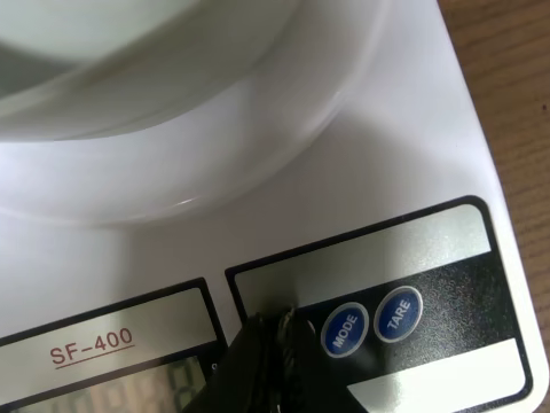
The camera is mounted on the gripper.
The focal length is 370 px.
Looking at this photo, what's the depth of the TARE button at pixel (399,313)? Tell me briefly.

Looks like 9.5 cm.

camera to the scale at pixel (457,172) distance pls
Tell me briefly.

Close to 9.3 cm.

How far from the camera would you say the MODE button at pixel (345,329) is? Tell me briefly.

Somewhere near 9.5 cm.

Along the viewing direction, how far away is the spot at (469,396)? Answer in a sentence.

It's about 9.6 cm away.

